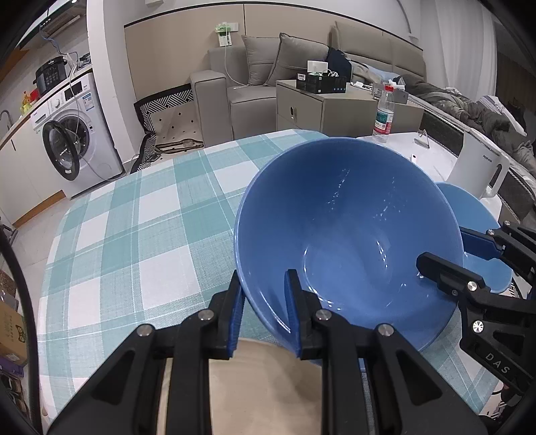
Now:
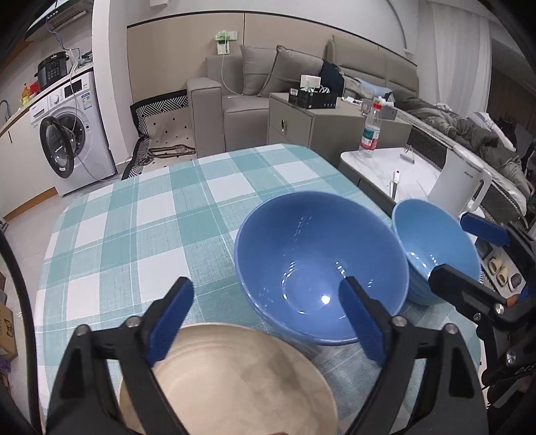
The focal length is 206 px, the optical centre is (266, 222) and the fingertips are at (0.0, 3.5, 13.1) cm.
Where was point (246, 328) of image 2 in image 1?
[254, 341]
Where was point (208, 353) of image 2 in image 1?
[217, 369]
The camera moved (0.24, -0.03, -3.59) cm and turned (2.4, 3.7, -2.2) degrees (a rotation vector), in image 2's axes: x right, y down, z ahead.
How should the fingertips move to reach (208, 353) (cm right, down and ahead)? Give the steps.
Same point in image 1: (217, 369)
Lens distortion: too large to triangulate
Depth by eye: about 16.7 cm
Right of the camera: about -5.8 cm
Down from the camera: about 12.9 cm
From the fingertips = (right, down, depth) - fingertips = (-5.8, 12.9, 16.7) - (0.0, 3.5, 13.1) = (-5.8, 9.4, 3.6) cm
Between the fingers? no
